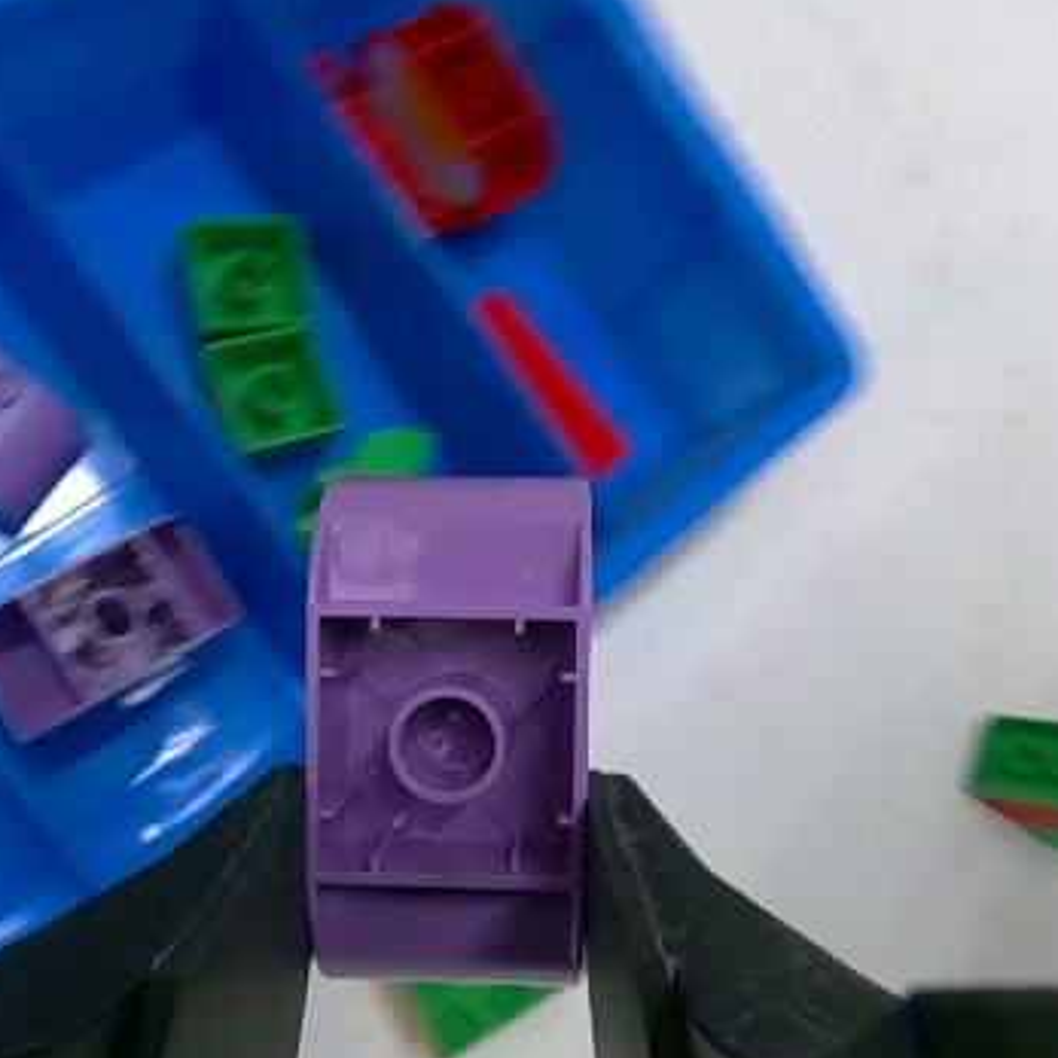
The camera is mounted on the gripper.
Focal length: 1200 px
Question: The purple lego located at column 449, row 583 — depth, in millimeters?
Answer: ~136 millimeters

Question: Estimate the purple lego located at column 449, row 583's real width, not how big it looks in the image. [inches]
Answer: ~1.2 inches

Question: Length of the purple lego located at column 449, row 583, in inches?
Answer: ~2.3 inches

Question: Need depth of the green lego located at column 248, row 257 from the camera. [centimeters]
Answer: ~33.8 centimeters

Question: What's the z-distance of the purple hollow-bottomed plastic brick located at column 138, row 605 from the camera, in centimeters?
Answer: ~29.1 centimeters

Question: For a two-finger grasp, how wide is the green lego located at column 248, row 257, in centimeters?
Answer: ~3.5 centimeters

